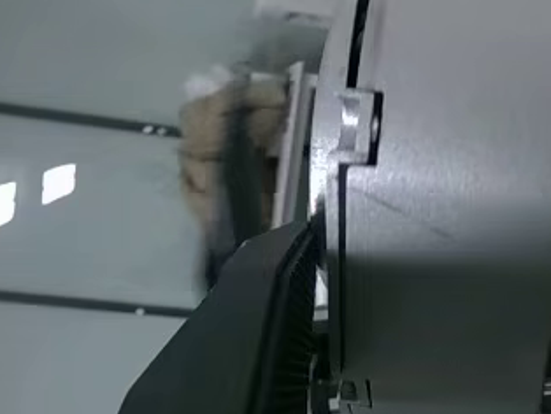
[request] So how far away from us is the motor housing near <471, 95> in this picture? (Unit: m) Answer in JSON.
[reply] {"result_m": 0.077}
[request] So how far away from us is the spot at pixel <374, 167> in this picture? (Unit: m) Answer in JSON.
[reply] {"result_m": 0.081}
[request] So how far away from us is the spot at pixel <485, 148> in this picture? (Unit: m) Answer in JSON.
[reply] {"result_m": 0.076}
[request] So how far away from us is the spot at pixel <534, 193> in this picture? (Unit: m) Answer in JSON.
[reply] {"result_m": 0.074}
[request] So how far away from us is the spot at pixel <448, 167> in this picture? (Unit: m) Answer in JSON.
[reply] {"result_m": 0.077}
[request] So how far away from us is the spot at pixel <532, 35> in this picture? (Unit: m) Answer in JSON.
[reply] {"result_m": 0.076}
